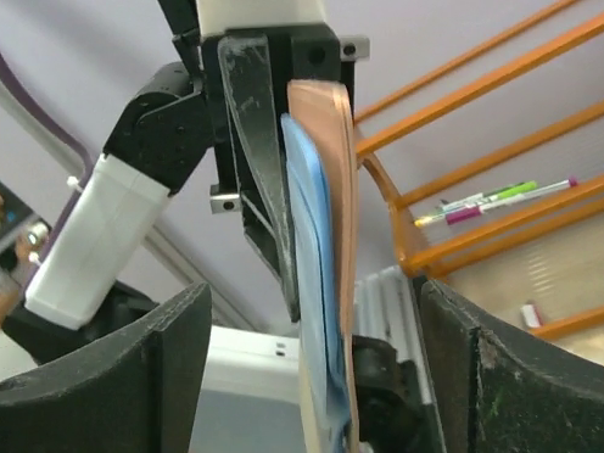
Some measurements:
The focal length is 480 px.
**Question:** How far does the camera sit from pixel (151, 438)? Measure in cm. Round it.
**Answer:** 10

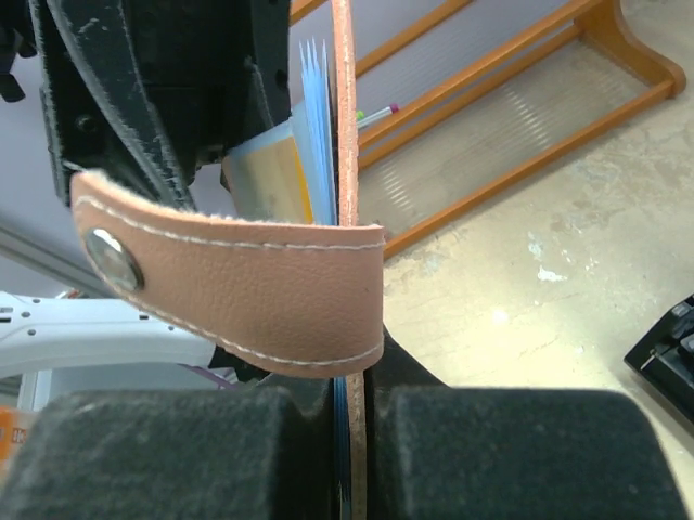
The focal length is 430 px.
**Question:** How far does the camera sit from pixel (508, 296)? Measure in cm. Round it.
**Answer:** 47

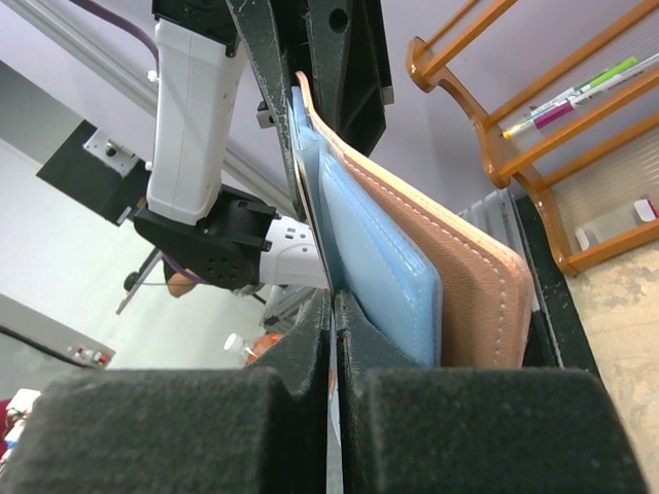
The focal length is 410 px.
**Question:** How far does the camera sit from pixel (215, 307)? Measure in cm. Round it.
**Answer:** 276

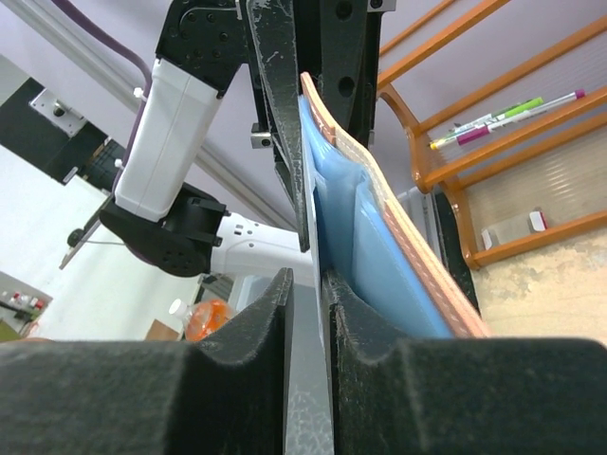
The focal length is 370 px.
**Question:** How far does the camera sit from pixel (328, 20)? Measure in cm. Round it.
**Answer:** 17

